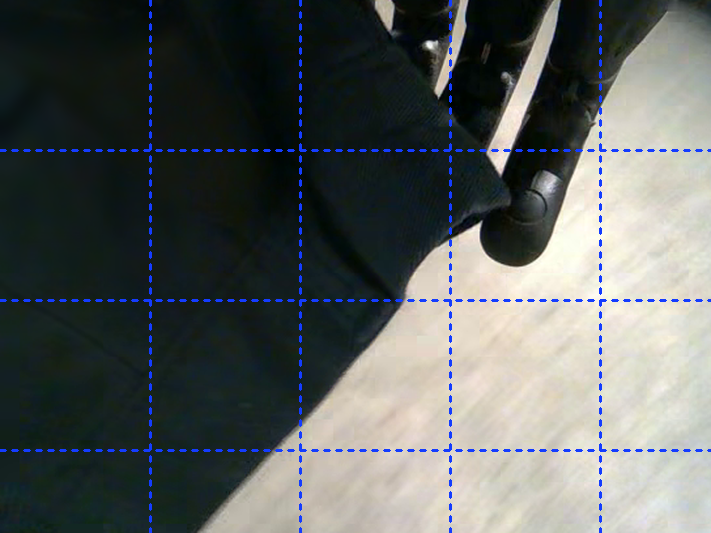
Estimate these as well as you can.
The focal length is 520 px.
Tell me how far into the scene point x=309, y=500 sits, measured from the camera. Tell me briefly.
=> I'd estimate 499 millimeters.
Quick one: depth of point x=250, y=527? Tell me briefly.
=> It's 479 millimeters away.
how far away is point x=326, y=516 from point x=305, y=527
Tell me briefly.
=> My estimate is 22 millimeters.
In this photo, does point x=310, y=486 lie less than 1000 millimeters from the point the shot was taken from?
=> Yep
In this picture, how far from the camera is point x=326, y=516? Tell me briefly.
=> It's about 494 millimeters away.
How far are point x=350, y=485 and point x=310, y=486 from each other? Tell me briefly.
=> ~40 millimeters
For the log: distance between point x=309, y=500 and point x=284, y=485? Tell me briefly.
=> I get 28 millimeters.
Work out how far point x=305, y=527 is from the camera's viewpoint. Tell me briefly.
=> The depth is 485 millimeters.
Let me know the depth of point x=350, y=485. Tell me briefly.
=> 511 millimeters, roughly.
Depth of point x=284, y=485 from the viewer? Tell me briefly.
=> Roughly 504 millimeters from the viewpoint.
